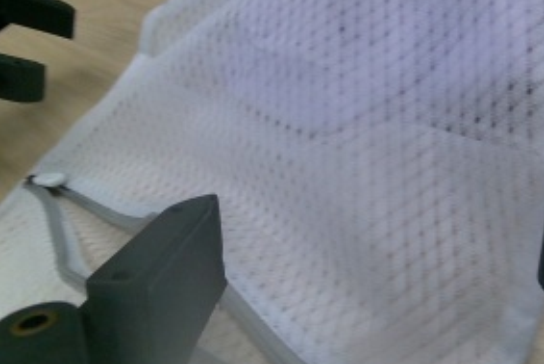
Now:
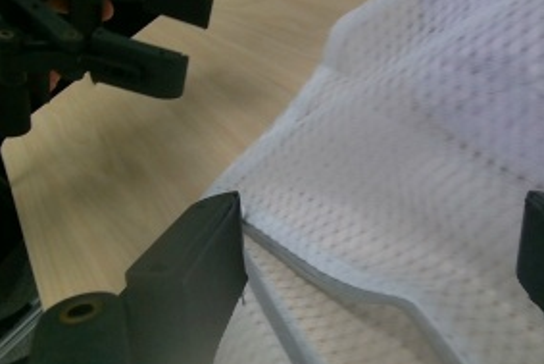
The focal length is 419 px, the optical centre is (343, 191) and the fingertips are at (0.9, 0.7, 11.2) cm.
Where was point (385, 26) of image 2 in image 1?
[184, 15]
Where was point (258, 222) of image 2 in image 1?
[76, 186]
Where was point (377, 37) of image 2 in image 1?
[179, 25]
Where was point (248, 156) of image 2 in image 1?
[75, 135]
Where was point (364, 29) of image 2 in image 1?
[168, 19]
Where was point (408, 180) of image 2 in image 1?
[201, 136]
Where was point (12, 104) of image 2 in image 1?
out of view
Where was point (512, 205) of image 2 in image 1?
[274, 146]
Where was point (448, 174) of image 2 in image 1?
[231, 127]
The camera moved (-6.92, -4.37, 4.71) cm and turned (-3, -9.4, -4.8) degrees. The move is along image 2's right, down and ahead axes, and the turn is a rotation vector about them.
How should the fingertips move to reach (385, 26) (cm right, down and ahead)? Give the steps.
Same point in image 1: (184, 15)
Lens distortion: small
With the camera's turn undone = (184, 15) rotated by (3, 9.4, 4.8) degrees = (271, -13)
Disparity in x = 271 − 385 = -114 px
Pixels from centre = 271 − 343 = -72 px
Depth = (focal length × move right − pixels from centre × move ahead) ÷ disparity = (419 × (-6.92) − (-72) × 4.71) ÷ (-114) = (-2899.48 − (-339.12)) ÷ (-114) = -2560.36 ÷ (-114) = 22.5 cm
Right of the camera = (x − centre x) × depth ÷ focal length = (385 − 343) × 22.5 ÷ 419 = 2.3 cm
Down from the camera = (y − centre y) × depth ÷ focal length = (26 − 191) × 22.5 ÷ 419 = -8.9 cm
From the fingertips = (right, down, depth) − fingertips = (2.3, -8.9, 22.5) − (0.9, 0.7, 11.2) = (1.4, -9.6, 11.3) cm
Is that point where the fingertips would close? no
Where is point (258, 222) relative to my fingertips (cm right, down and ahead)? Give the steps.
Same point in image 1: (76, 186)
Lens distortion: small
With the camera's turn undone = (76, 186) rotated by (3, 9.4, 4.8) degrees = (166, 148)
Disparity in x = 166 − 258 = -92 px
Pixels from centre = 166 − 343 = -177 px
Depth = (focal length × move right − pixels from centre × move ahead) ÷ disparity = (419 × (-6.92) − (-177) × 4.71) ÷ (-92) = (-2899.48 − (-833.67)) ÷ (-92) = -2065.81 ÷ (-92) = 22.5 cm
Right of the camera = (x − centre x) × depth ÷ focal length = (258 − 343) × 22.5 ÷ 419 = -4.6 cm
Down from the camera = (y − centre y) × depth ÷ focal length = (222 − 191) × 22.5 ÷ 419 = 1.7 cm
From the fingertips = (right, down, depth) − fingertips = (-4.6, 1.7, 22.5) − (0.9, 0.7, 11.2) = (-5.5, 1.0, 11.3) cm
Is that point where the fingertips would close? no
